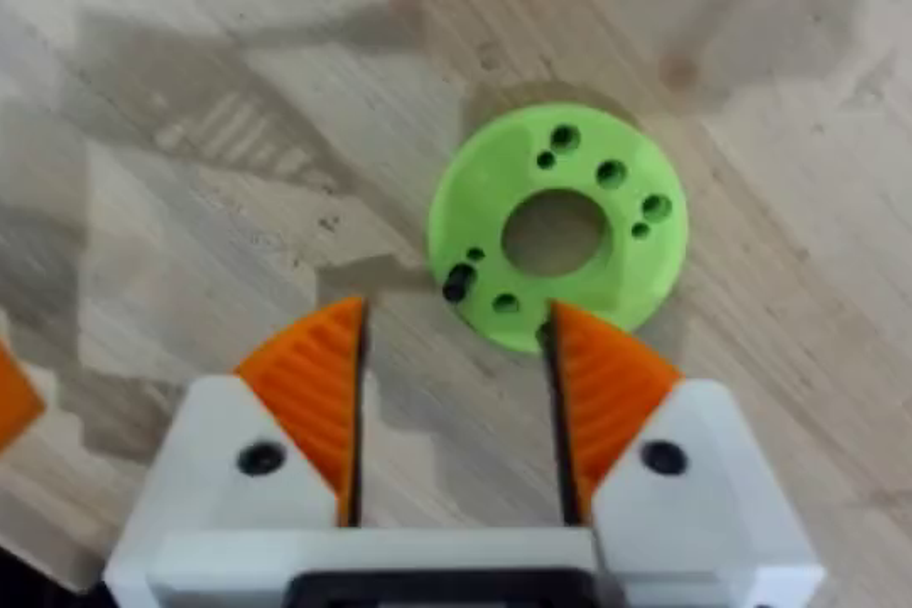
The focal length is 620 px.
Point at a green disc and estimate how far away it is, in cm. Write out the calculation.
Pixel: (556, 146)
Edges: (429, 252), (683, 194)
Span in the image = √((683 - 429)² + (252 - 194)²) = 261 px
Actual span ≈ 8.7 cm
Depth = focal length × actual span / span in the image = 620 × 8.7 / 261 = 20.7 cm
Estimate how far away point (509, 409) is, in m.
0.260
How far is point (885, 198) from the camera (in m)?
0.220
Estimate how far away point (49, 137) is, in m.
0.227
